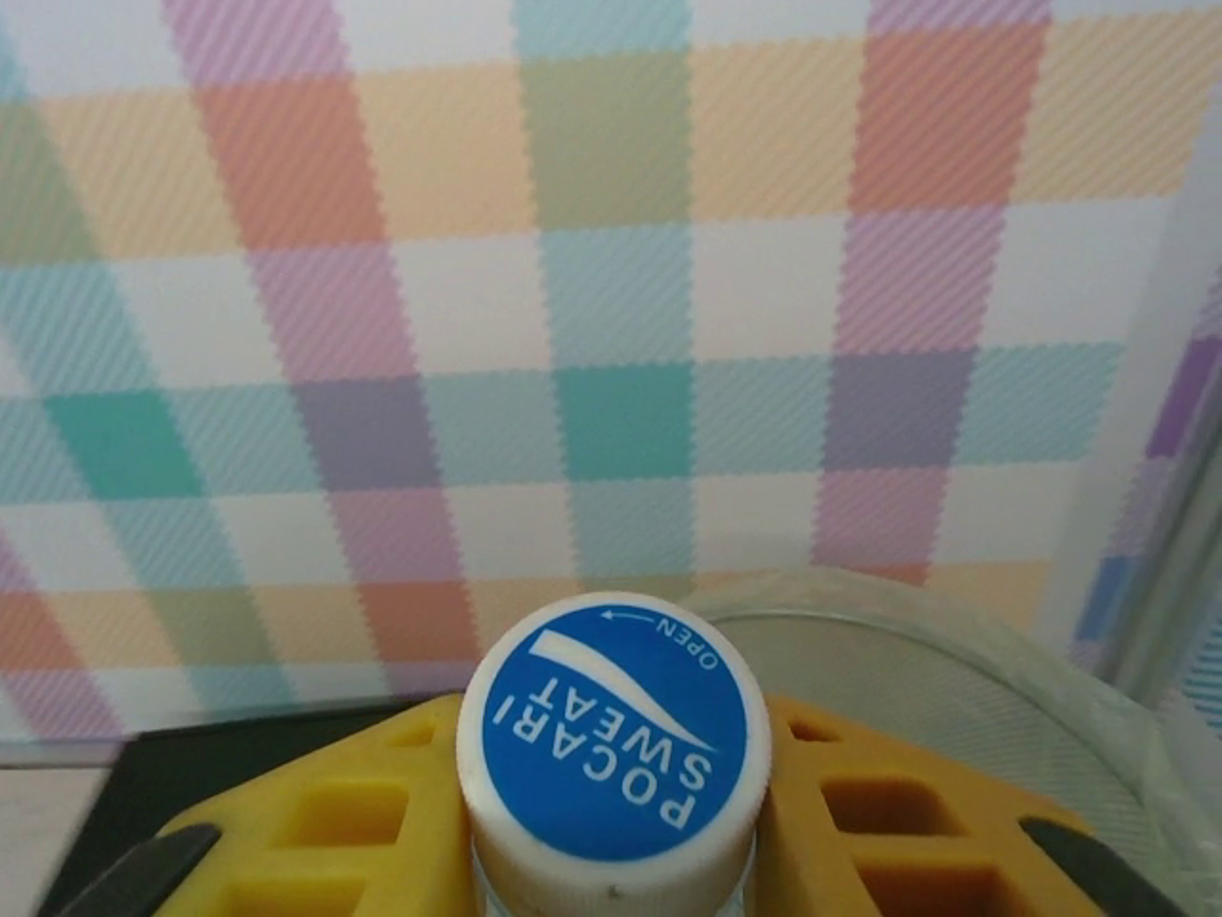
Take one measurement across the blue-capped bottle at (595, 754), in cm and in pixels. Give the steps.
Actual size ≈ 3.0 cm
Edges: (457, 754), (770, 754)
Size in pixels = 770 - 457 = 313 px
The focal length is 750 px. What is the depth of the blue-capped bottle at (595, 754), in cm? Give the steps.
Depth = focal length × actual size / size in pixels = 750 × 3.0 / 313 = 7.2 cm
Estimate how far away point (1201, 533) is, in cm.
49.2
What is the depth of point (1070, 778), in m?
0.30
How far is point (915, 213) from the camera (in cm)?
41.7
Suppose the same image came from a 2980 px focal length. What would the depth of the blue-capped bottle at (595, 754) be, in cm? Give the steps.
Depth = focal length × actual size / size in pixels = 2980 × 3.0 / 313 = 28.6 cm
